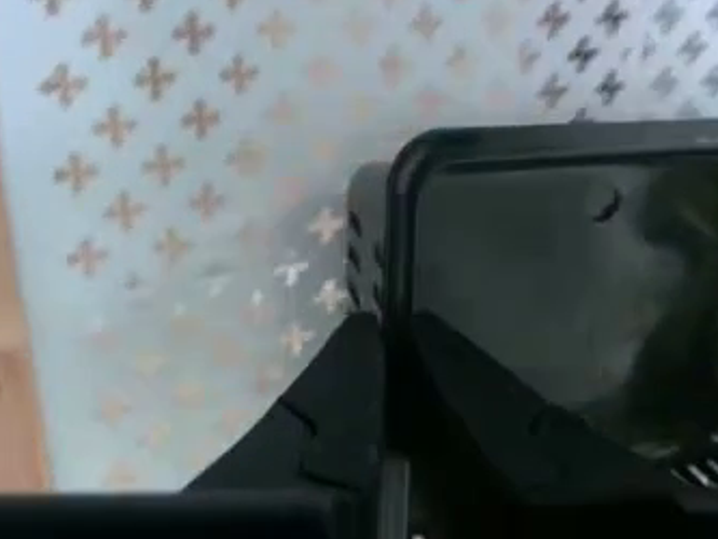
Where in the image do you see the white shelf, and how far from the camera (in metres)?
(300, 44), 0.132 metres

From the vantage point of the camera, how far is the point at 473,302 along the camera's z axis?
0.15m

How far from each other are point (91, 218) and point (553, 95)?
3.92 inches

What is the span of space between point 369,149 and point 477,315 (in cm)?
4.4

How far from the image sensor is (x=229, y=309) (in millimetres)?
142

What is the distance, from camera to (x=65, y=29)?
0.12 metres

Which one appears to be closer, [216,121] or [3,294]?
[216,121]

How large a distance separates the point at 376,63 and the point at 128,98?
0.05 m

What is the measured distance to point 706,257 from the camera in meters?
0.17

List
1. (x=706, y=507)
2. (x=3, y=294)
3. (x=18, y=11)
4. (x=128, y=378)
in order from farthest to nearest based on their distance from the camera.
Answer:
(x=3, y=294), (x=128, y=378), (x=18, y=11), (x=706, y=507)

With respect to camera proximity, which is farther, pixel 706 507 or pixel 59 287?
pixel 59 287

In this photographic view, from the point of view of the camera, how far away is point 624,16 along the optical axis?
15.2 cm

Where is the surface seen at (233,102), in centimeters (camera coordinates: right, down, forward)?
(-2.4, -3.2, 13.1)

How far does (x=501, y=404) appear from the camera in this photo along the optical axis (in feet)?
0.25

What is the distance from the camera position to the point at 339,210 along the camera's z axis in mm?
144

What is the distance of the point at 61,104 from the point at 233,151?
32 mm

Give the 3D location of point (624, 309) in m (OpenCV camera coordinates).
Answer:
(0.063, 0.009, 0.168)

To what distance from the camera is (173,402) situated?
0.466 feet
